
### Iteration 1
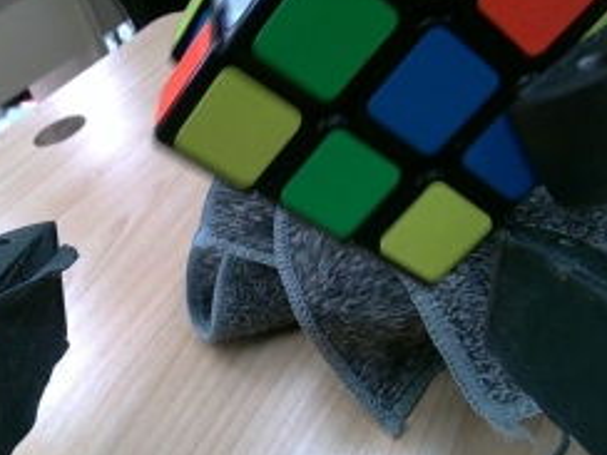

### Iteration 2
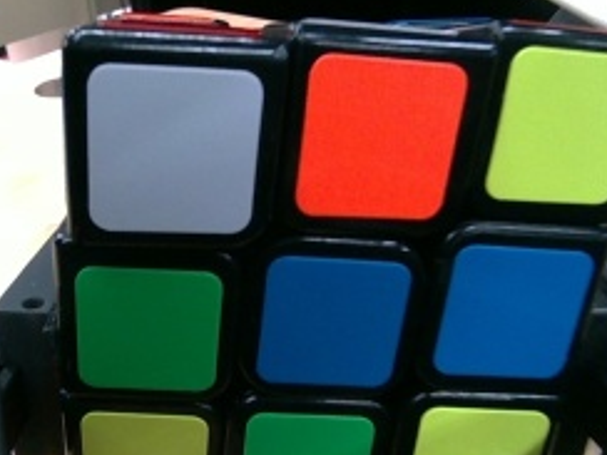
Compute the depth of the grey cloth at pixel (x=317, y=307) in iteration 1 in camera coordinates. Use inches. Estimated at 6.8 in.
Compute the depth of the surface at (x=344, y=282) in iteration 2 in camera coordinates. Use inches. Looks like 2.7 in.
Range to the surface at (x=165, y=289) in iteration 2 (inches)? Close to 2.6 in.
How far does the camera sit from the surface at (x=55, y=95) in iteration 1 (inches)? About 20.1 in from the camera.
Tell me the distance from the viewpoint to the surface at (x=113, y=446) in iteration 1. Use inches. Estimated at 7.7 in.
